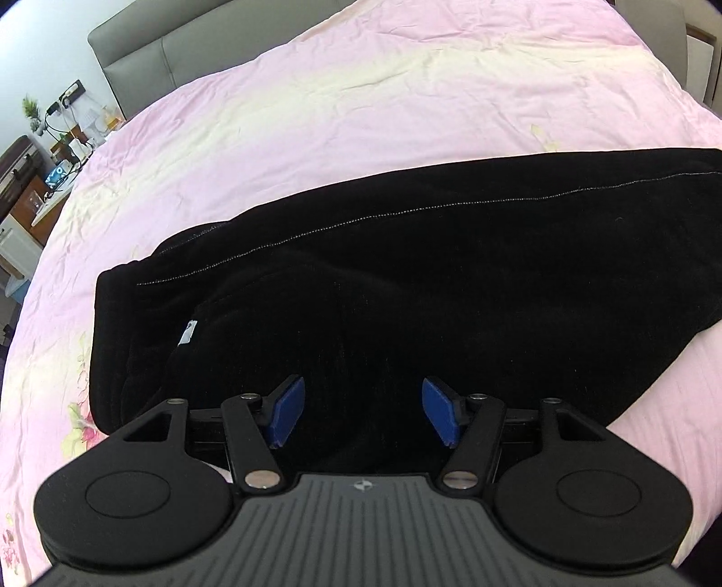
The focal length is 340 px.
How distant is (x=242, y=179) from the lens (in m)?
0.440

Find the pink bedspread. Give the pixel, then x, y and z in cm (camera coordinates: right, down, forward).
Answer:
(315, 112), at (-7.7, -31.1, 49.2)

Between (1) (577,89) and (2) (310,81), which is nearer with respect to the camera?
(1) (577,89)

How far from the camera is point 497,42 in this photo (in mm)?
536

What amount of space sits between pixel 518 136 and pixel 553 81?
222 millimetres

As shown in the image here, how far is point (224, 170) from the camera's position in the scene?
468 mm

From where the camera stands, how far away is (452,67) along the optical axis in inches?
19.35

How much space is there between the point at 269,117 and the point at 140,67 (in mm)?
922

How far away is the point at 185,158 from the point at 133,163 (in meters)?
0.215

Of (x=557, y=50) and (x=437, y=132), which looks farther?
(x=557, y=50)

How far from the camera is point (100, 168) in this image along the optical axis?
2.090 ft

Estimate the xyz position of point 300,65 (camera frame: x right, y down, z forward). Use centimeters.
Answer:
(-14.1, -53.8, 62.5)

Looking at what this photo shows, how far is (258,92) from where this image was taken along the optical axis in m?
0.596

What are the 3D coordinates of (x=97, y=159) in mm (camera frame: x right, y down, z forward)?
(-736, -397, 660)

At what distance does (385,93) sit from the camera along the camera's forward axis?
47.9 centimetres

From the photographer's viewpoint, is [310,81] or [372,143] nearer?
[372,143]

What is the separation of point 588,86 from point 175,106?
923mm

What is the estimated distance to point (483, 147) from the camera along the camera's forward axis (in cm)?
36.2

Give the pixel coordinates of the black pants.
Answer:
(406, 279)
